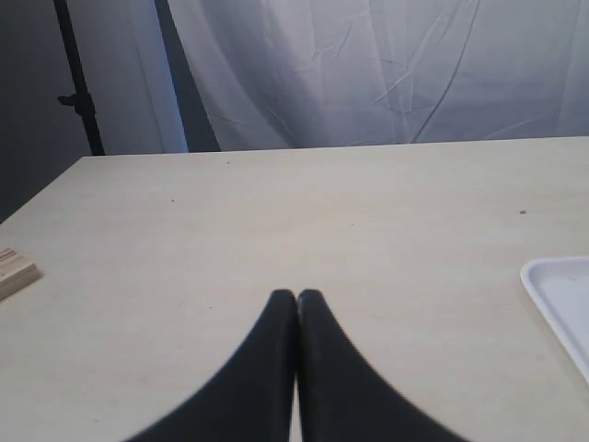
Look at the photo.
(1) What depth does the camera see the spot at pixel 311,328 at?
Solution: The spot at pixel 311,328 sits about 9.4 centimeters away.
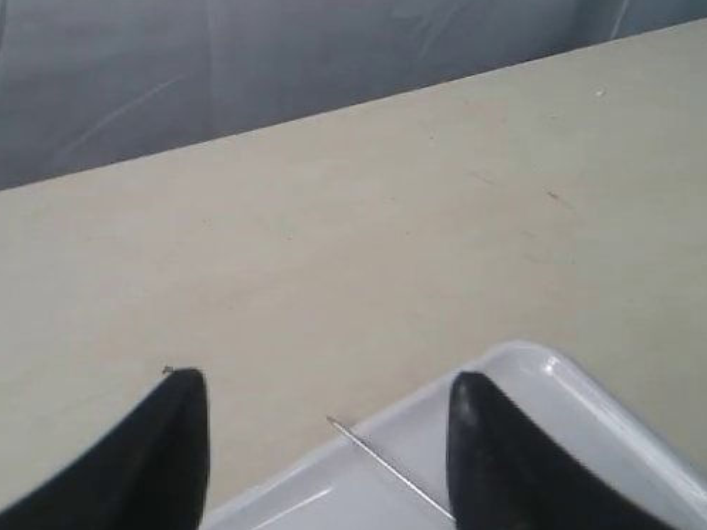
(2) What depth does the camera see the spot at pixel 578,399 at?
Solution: The spot at pixel 578,399 sits about 42.8 centimeters away.
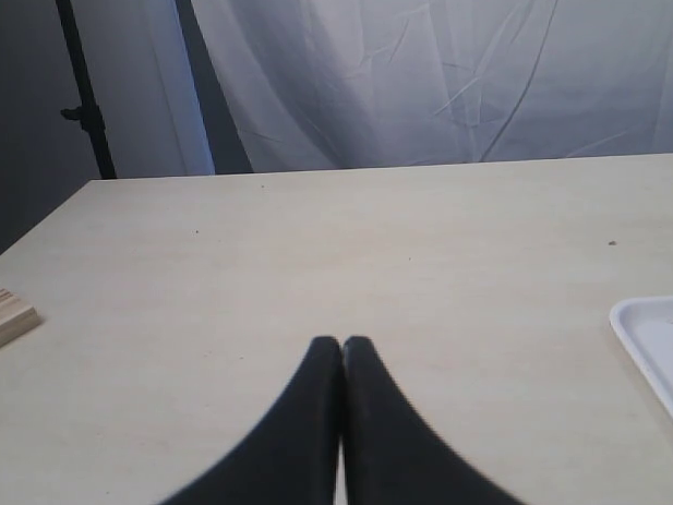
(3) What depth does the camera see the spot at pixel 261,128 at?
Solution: The spot at pixel 261,128 sits about 79.9 centimeters away.
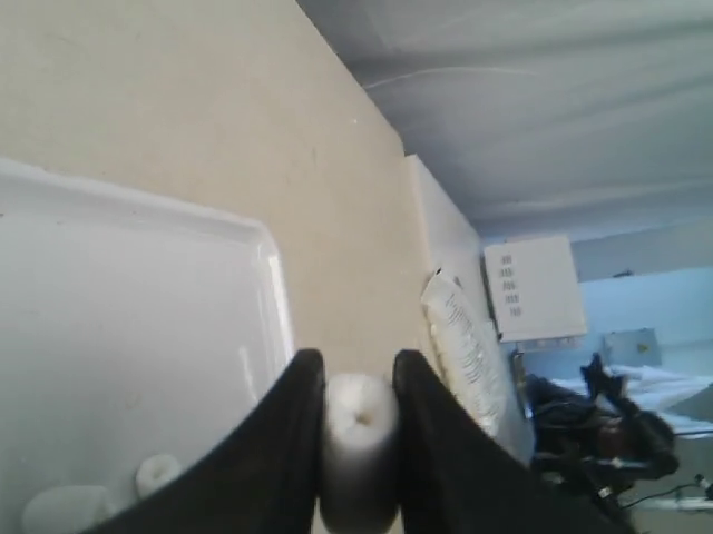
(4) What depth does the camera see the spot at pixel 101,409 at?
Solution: The spot at pixel 101,409 sits about 23.3 centimeters away.
